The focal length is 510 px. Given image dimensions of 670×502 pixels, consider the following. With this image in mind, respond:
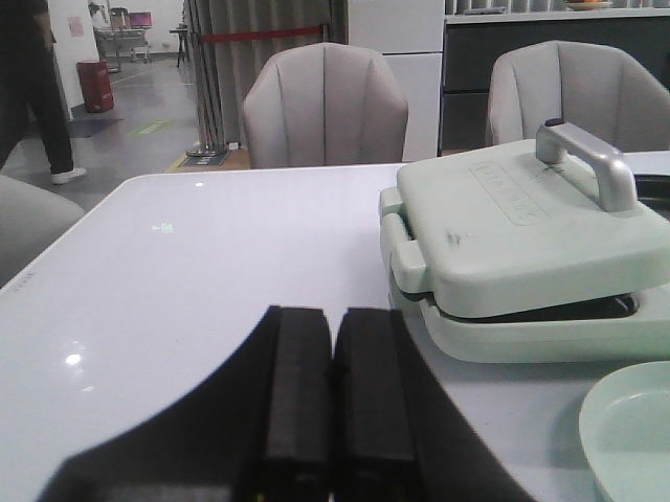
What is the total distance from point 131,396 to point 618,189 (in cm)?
38.5

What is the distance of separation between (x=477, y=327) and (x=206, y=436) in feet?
1.001

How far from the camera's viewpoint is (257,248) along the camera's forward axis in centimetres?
62.2

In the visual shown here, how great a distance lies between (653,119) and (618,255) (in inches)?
45.91

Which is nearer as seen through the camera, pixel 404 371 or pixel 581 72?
pixel 404 371

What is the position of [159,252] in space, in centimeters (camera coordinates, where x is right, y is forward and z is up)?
(-21.3, 62.3, -3.0)

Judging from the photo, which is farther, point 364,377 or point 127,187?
point 127,187

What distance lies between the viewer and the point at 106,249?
635mm

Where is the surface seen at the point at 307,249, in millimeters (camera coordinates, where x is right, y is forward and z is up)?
(-34, 612, -26)

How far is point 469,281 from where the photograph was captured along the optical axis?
34.3 cm

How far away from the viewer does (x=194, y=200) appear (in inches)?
31.27

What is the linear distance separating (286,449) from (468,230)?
13.31 inches

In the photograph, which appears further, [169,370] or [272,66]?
[272,66]

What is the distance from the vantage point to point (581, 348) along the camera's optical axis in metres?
0.358

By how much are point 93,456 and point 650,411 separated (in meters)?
0.379

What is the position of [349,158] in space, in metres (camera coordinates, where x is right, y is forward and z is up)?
(0.043, 1.638, 0.222)

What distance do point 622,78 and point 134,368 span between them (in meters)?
1.372

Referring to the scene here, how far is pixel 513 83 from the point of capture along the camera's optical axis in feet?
4.352

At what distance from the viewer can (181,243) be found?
0.647 meters

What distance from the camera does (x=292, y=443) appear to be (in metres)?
0.075

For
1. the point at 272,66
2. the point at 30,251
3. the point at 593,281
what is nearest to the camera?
the point at 593,281

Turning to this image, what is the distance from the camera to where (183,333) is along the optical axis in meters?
0.461

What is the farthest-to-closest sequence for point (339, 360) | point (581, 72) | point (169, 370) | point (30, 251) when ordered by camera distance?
point (581, 72)
point (30, 251)
point (169, 370)
point (339, 360)
